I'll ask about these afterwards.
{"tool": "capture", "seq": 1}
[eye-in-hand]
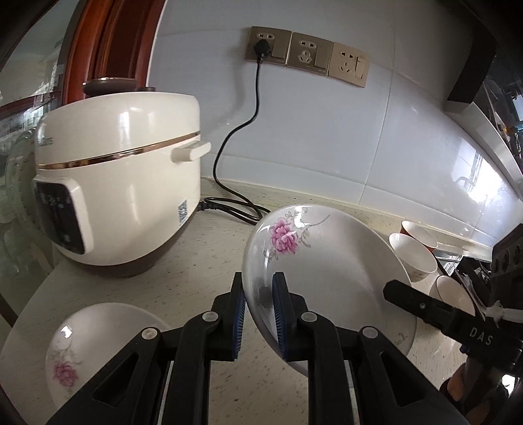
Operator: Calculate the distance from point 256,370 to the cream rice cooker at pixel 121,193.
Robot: 20.8 cm
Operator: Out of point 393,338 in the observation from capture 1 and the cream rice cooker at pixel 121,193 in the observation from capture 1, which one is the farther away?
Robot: The cream rice cooker at pixel 121,193 in the observation from capture 1
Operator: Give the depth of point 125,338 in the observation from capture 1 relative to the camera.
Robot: 14.8 cm
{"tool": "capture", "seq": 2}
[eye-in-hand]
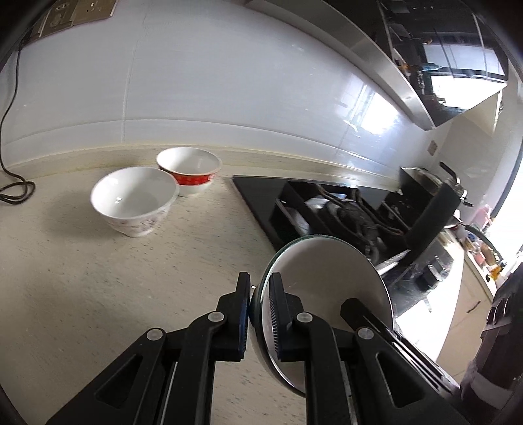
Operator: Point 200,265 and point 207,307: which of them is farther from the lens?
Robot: Point 200,265
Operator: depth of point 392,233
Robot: 31.7 cm
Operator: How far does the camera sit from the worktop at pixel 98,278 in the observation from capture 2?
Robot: 16.6 cm
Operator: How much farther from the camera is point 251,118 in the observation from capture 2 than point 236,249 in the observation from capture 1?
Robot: 8.4 cm
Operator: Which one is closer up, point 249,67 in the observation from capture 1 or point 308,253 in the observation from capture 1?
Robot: Point 308,253 in the observation from capture 1
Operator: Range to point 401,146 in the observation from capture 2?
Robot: 67.5 cm
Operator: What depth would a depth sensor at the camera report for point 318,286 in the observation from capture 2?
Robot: 14.8 cm
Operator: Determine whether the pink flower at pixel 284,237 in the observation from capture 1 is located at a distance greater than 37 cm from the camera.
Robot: Nope
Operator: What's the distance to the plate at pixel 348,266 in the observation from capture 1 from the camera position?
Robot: 17.6 cm
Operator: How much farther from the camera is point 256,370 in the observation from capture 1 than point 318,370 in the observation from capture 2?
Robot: 10.6 cm
